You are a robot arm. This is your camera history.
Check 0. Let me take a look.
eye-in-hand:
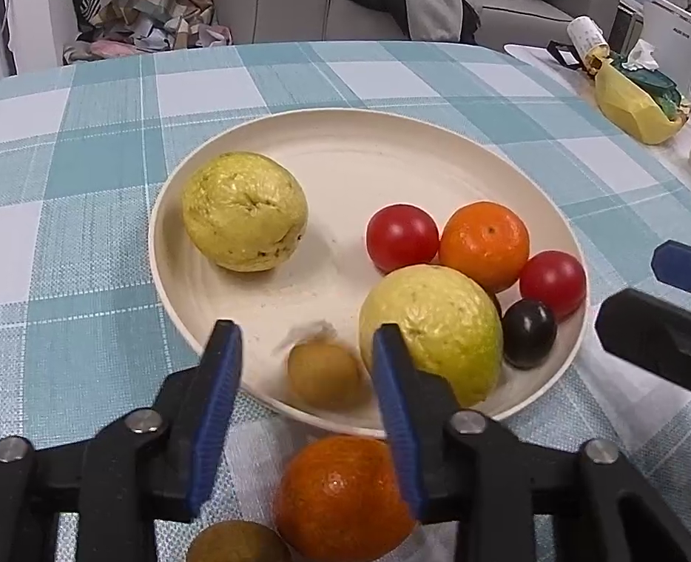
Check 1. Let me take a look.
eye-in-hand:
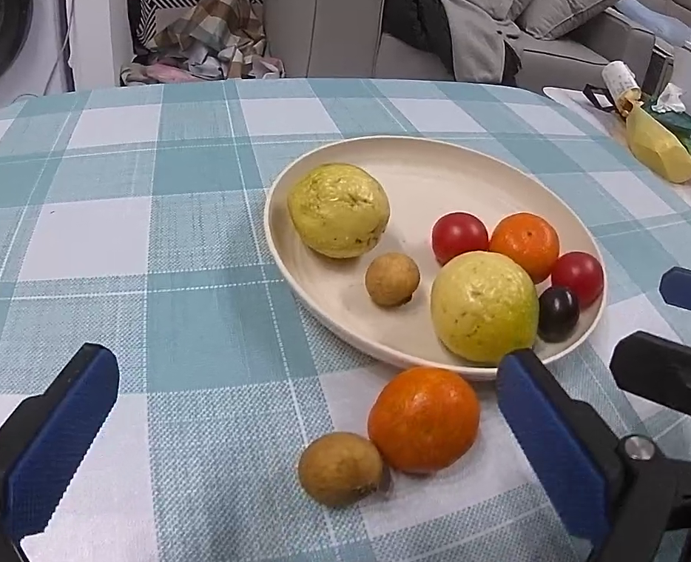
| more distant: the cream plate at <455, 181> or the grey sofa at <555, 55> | The grey sofa. |
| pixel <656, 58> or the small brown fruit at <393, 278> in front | The small brown fruit at <393, 278>. |
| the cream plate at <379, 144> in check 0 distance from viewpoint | 26 centimetres. |
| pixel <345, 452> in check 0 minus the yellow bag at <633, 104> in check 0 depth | -44 centimetres. |
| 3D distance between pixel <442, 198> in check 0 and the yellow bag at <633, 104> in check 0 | 54 centimetres. |
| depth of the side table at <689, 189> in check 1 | 61 centimetres. |
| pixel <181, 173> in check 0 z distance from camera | 20 centimetres. |
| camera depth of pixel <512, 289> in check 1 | 18 centimetres. |
